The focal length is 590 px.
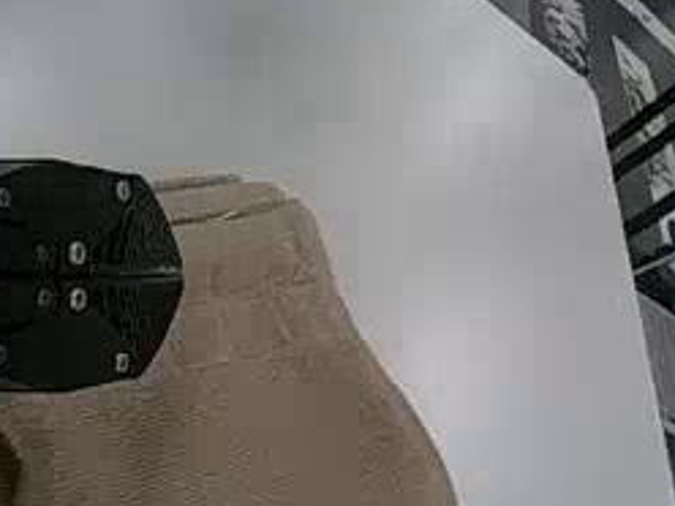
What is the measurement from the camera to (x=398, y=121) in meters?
0.484

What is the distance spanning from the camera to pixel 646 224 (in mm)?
2079

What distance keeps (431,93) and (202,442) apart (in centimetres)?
39.6

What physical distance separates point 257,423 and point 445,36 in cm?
48.7

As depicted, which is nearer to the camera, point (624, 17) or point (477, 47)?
point (477, 47)

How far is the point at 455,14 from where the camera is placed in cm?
65.9

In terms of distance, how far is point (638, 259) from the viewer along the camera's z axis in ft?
7.819

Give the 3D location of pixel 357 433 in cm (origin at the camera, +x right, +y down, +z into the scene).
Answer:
(1.0, 8.6, 28.0)

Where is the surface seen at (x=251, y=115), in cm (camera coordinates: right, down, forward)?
(-5.4, -8.8, 38.9)

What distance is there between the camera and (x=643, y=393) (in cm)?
46.8

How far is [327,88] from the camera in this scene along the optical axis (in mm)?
451

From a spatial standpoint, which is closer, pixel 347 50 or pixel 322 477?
pixel 322 477

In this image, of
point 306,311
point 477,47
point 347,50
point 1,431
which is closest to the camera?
point 1,431

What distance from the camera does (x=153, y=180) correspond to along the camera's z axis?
31.9cm

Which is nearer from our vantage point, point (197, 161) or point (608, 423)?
point (197, 161)

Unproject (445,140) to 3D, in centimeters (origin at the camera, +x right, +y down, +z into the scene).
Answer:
(9.3, -9.7, 50.7)

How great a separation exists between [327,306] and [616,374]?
0.938 ft

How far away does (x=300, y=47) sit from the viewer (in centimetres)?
46.0

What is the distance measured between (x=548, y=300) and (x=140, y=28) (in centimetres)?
35.1

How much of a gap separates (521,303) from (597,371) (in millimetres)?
85

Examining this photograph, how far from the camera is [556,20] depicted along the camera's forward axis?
117.86 inches

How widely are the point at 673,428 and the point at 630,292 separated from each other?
5.287 ft

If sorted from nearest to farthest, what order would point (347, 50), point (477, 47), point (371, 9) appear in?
point (347, 50) < point (371, 9) < point (477, 47)
